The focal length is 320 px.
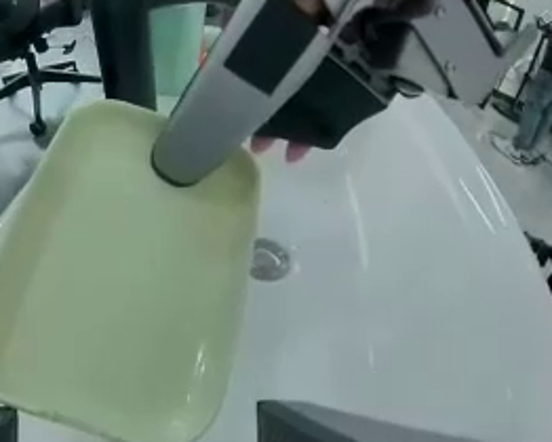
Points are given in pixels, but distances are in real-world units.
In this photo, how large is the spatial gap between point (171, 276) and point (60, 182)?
0.189 ft

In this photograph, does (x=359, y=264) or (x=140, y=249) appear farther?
(x=359, y=264)

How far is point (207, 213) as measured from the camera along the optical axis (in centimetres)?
13.1

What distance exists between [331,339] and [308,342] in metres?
0.021

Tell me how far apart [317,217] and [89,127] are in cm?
29.5

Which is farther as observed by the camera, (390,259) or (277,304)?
(390,259)

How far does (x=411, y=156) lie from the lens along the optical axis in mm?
448

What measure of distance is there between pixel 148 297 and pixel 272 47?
10.4 cm

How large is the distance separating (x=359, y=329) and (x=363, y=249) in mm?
93

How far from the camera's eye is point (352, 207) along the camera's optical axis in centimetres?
39.6

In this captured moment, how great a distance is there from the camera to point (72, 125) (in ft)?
0.342

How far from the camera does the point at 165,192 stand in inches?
4.85

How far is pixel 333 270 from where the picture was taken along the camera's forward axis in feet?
1.088

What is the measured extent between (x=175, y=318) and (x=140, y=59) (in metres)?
0.169

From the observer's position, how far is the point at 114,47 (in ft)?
0.560

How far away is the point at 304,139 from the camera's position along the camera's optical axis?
6.65 inches

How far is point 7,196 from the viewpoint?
754 millimetres

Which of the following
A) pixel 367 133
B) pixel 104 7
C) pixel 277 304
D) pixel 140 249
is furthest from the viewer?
pixel 367 133

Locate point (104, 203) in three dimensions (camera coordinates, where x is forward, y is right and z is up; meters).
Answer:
(0.109, -0.064, 0.008)

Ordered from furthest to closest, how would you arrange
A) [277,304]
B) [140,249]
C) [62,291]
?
[277,304] → [140,249] → [62,291]

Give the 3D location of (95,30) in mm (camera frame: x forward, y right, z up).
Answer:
(164, -101, 126)

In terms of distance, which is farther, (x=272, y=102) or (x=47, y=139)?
(x=47, y=139)

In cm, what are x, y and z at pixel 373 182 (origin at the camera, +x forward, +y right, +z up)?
(41.9, 12.1, 4.7)
